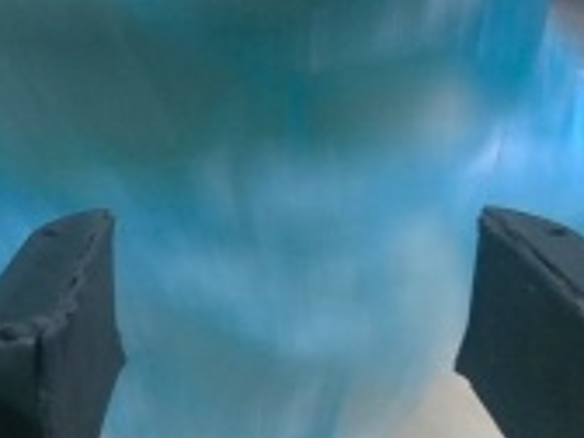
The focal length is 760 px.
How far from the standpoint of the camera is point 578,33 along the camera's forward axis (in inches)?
66.38

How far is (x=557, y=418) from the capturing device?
8.1cm

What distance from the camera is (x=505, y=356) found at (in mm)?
92

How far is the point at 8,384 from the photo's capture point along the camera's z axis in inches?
2.61
